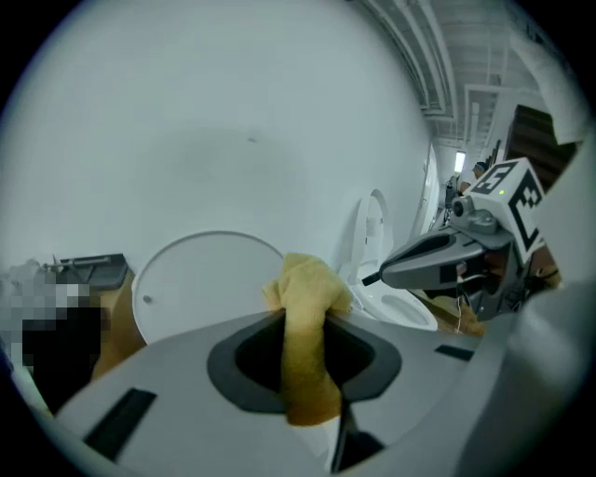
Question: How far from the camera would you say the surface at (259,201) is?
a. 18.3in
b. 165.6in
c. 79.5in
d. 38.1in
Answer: a.

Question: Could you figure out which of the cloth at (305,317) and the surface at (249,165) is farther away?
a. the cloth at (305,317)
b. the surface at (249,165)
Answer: b.

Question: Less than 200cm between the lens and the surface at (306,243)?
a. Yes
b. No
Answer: a.

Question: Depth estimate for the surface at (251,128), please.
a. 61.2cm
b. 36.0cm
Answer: b.

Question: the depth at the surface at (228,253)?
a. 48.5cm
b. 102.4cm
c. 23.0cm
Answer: c.

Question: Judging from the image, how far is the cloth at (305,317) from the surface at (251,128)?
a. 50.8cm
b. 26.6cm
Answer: a.

